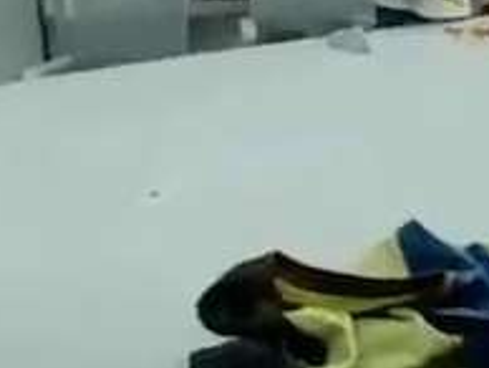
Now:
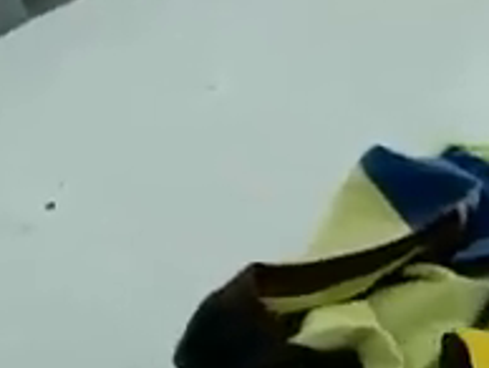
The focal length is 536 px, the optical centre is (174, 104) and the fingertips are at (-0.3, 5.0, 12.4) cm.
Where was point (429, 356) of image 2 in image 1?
out of view
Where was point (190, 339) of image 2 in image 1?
[214, 291]
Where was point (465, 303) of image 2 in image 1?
[421, 344]
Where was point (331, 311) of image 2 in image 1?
[322, 309]
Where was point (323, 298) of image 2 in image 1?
[322, 301]
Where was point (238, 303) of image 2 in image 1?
[258, 277]
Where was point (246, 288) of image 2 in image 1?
[267, 268]
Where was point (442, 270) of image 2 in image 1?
[417, 317]
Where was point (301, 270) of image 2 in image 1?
[311, 272]
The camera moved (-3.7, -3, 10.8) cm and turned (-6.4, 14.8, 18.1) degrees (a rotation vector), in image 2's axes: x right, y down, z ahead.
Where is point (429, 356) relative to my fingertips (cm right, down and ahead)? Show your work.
In image 1: out of view, so can't triangulate
Estimated depth ≈ 23.1 cm
Right of the camera ≈ 13.1 cm
Down from the camera ≈ 13.0 cm
Offset = (right, down, depth) − fingertips = (13.1, 13.0, 23.1) − (-0.3, 5.0, 12.4) = (13.4, 8.0, 10.7) cm
Between the fingers? no
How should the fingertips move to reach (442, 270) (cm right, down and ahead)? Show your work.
In image 1: (417, 317)
Lens distortion: too large to triangulate
Estimated depth ≈ 25.4 cm
Right of the camera ≈ 14.5 cm
Down from the camera ≈ 9.0 cm
Offset = (right, down, depth) − fingertips = (14.5, 9.0, 25.4) − (-0.3, 5.0, 12.4) = (14.8, 4.0, 13.0) cm
Between the fingers? no
